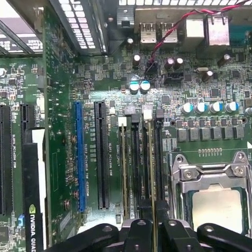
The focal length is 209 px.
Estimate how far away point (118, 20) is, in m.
0.160
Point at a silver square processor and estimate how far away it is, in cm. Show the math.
Location: (218, 207)
Endpoints: (192, 208), (241, 208)
Apparent size = 241 − 192 = 49 px
Physical size ≈ 4.3 cm
Distance from the camera = focal length × physical size / apparent size = 209 × 4.3 / 49 = 18.3 cm
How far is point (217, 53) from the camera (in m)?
0.178
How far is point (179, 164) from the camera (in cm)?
18.3
